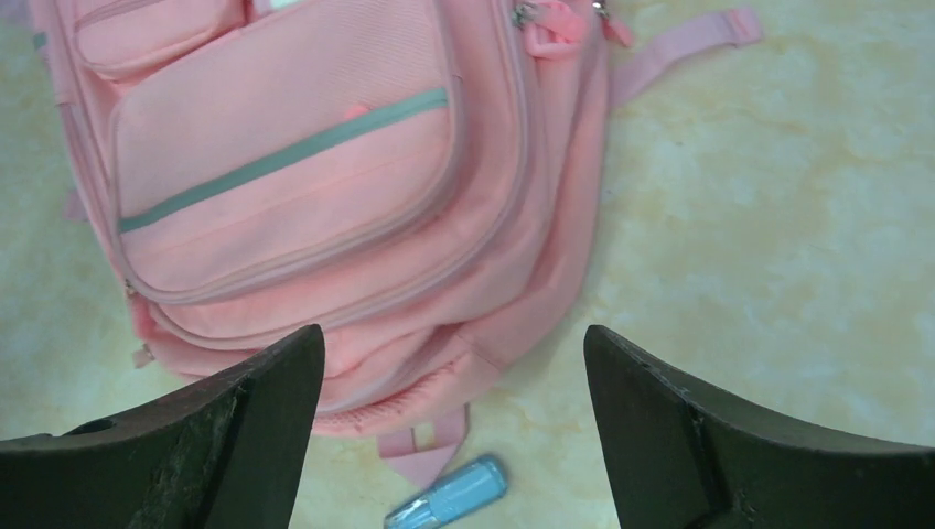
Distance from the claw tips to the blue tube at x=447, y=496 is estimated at 19.1 cm.
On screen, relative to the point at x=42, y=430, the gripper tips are higher.
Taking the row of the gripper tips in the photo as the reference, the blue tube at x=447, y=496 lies below it.
